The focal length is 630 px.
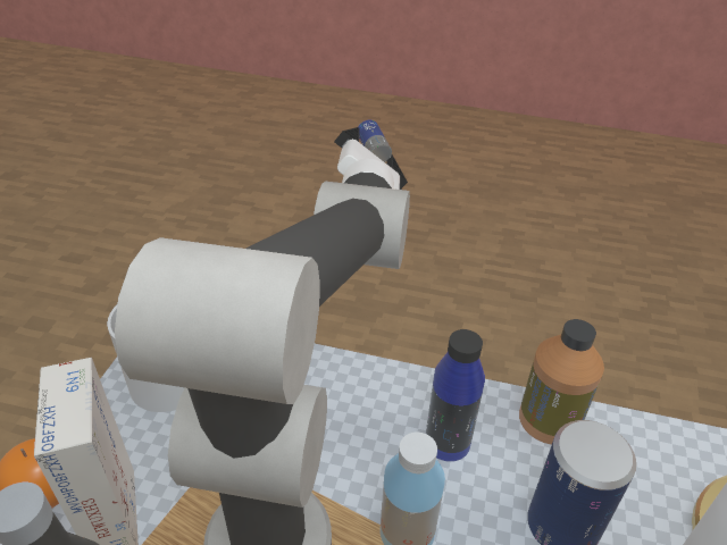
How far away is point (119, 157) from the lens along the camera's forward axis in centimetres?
275.1

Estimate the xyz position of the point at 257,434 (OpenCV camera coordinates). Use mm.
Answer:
(-67, 101, 397)

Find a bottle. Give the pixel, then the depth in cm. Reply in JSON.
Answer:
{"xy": [457, 395], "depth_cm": 57.9}

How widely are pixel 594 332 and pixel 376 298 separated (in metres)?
1.503

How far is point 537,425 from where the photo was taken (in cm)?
65.6

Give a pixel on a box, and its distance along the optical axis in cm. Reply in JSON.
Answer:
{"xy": [85, 454], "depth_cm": 46.5}

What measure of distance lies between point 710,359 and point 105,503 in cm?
188.7

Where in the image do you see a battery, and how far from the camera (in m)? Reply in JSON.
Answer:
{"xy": [374, 140], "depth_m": 0.876}

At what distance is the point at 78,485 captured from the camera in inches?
19.04

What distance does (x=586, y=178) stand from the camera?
8.857 ft

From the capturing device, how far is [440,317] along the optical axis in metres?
2.028

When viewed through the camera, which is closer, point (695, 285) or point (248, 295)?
point (248, 295)

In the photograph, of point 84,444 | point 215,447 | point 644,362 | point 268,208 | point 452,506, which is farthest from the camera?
point 268,208

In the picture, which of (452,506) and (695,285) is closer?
(452,506)

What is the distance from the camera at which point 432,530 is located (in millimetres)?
551

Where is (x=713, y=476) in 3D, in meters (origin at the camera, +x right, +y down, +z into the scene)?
(0.354, 0.206, 0.640)

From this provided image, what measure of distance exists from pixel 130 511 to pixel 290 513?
0.558ft

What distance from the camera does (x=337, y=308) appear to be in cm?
205.0

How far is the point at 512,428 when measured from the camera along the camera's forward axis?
0.679 meters

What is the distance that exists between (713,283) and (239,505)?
2167 millimetres
